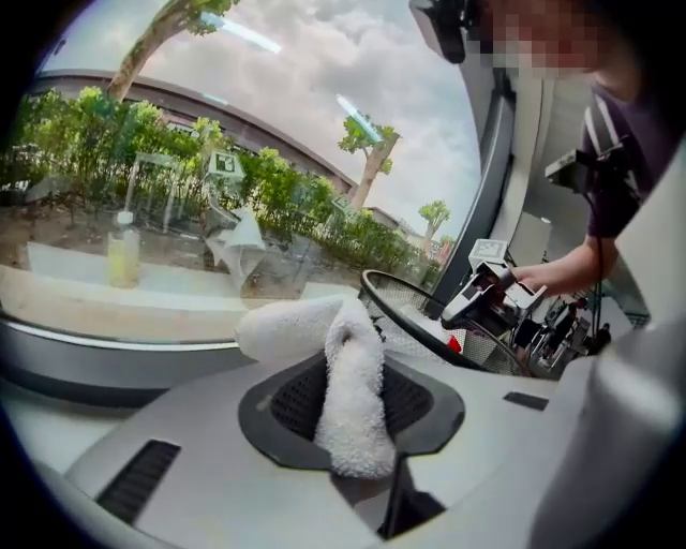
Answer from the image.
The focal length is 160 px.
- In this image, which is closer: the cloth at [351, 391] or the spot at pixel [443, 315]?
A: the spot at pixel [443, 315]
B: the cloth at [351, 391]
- B
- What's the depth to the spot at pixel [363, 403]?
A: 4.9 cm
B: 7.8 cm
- B
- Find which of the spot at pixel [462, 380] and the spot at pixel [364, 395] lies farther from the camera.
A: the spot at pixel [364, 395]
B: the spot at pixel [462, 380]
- A
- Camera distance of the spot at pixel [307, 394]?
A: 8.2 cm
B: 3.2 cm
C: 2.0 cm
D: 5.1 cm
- A
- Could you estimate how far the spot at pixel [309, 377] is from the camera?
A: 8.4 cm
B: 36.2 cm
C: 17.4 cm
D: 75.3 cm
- A
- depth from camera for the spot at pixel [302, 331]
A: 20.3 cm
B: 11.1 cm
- B
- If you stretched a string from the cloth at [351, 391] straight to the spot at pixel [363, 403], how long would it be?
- 1.0 cm
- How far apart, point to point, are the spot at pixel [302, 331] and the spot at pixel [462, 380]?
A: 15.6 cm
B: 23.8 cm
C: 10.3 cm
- C
